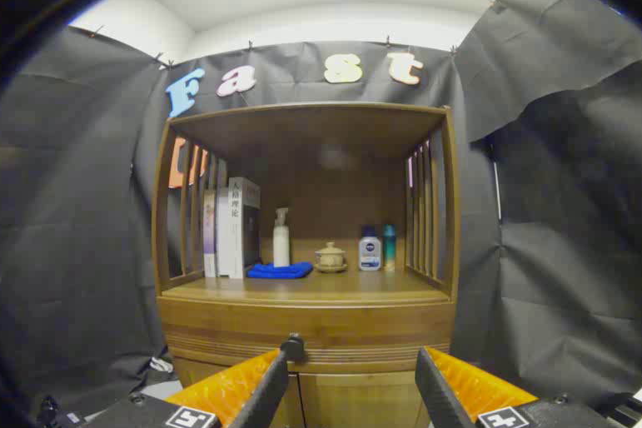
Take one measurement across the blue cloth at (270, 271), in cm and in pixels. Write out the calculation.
True size ≈ 15.6 cm
Edges: (247, 273), (311, 269)
Size in the image = √((311 - 247)² + (273 - 269)²) = 64 px
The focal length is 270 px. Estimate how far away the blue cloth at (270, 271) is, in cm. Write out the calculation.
Distance = focal length × true size / size in the image = 270 × 15.6 / 64 = 65.8 cm
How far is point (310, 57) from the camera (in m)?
0.977
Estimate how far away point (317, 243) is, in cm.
75.2
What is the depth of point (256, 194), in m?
0.685
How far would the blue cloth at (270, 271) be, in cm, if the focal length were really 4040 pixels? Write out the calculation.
Distance = focal length × true size / size in the image = 4040 × 15.6 / 64 = 984.8 cm
